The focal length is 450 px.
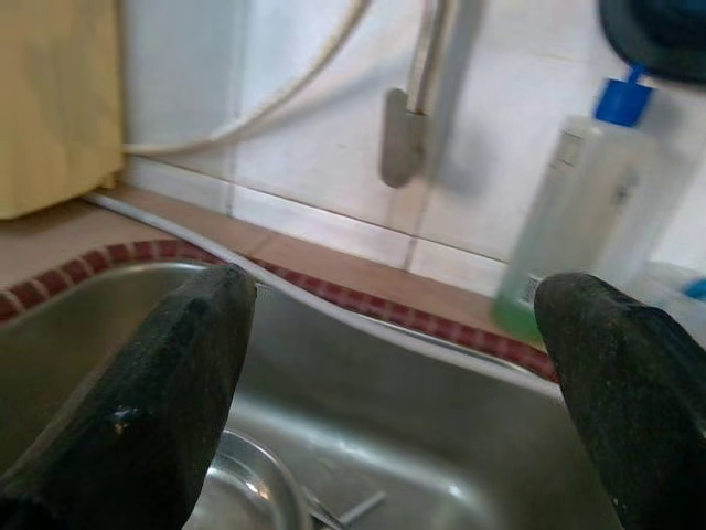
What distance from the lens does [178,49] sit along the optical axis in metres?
0.402

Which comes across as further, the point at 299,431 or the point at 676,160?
the point at 299,431

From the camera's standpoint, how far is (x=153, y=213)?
42.1 cm

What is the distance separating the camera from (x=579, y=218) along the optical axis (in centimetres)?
31.3

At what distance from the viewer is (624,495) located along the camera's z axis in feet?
0.228

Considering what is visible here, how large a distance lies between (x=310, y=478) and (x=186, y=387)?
359 millimetres

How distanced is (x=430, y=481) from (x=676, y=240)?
0.292 m

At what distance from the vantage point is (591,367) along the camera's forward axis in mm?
78

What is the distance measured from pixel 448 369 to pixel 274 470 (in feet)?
0.486

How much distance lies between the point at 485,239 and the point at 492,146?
84 millimetres

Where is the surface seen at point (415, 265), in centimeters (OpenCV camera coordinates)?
(6.4, 0.7, 42.4)

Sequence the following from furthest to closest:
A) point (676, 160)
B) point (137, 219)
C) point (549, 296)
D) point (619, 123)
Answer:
1. point (137, 219)
2. point (676, 160)
3. point (619, 123)
4. point (549, 296)

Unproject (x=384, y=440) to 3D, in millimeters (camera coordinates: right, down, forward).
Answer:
(32, 163, 389)

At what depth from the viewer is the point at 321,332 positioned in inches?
14.32

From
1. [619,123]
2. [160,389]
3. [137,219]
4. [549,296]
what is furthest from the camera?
[137,219]

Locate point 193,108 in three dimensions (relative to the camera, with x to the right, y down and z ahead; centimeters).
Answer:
(-14.9, -14.4, 41.8)

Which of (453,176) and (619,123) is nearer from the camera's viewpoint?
(619,123)

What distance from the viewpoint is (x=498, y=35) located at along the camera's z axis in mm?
338

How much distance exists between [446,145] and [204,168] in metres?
0.238

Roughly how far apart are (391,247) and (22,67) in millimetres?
316

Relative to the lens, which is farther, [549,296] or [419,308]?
[419,308]

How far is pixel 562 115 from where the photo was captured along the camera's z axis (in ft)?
1.144

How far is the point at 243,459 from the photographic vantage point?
309 mm
